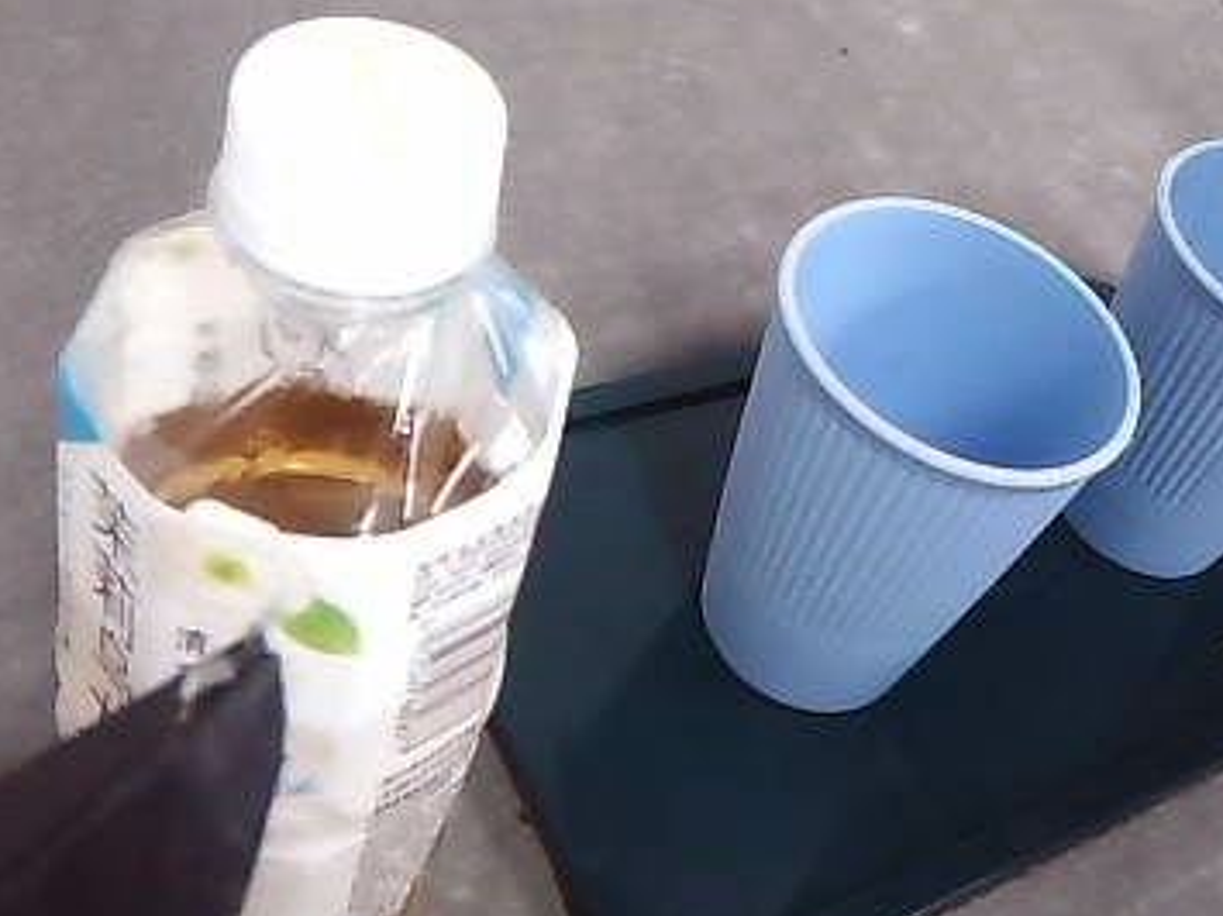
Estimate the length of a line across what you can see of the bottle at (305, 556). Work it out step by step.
Physical span ≈ 5.8 cm
Endpoints: (61, 496), (509, 607)
Span in pixels = √((509 - 61)² + (607 - 496)²) = 462 px
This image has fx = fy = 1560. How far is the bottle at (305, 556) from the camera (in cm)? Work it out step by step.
Depth = focal length · physical span / span in pixels = 1560 · 5.8 / 462 = 19.6 cm
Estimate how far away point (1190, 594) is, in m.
0.453
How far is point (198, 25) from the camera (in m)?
0.505
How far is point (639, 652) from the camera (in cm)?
38.2
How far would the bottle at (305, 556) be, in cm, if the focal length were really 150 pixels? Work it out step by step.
Depth = focal length · physical span / span in pixels = 150 · 5.8 / 462 = 1.9 cm
